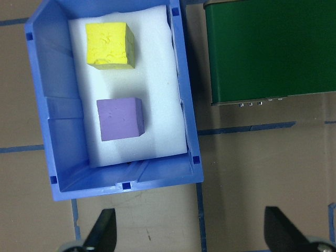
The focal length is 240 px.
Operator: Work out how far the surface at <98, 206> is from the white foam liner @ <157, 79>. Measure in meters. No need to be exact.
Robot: Approx. 0.27m
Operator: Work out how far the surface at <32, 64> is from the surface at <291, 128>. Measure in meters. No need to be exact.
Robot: Approx. 0.43m
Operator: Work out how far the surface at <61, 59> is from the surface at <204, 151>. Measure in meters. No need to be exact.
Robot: Approx. 0.29m
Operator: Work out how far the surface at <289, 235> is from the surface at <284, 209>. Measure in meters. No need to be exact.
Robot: Approx. 0.39m
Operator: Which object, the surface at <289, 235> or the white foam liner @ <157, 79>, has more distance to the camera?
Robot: The white foam liner @ <157, 79>
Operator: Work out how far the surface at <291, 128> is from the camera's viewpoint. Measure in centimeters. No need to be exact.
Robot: Approx. 44cm
